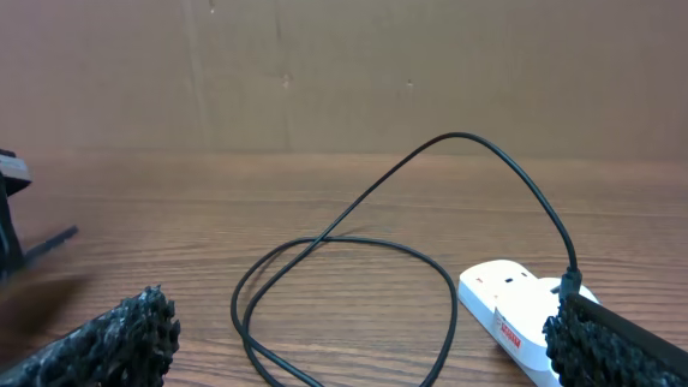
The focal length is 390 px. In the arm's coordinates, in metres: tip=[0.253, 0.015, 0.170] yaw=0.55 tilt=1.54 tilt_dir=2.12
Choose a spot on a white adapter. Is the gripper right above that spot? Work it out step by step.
White adapter: pixel (509, 298)
Where the gripper would land: below the image
Error right in the image ≈ 0.097 m
Error up in the image ≈ 0.137 m
Image right, in the arm's axes = (cos(yaw), sin(yaw)) = (cos(0.55), sin(0.55)) = (0.853, 0.523)
Image up, in the arm's axes = (-sin(yaw), cos(yaw)) = (-0.523, 0.853)
Move = error right × image right + error up × image up = 0.097 × (0.853, 0.523) + 0.137 × (-0.523, 0.853) = (0.011, 0.168) m
New position = tip + move = (0.253, 0.015) + (0.011, 0.168) = (0.264, 0.183) m
Length of the move = √(0.011² + 0.168²) = 0.168 m
Lined up (within 0.02 m)? 0.168 ≥ 0.02, so no
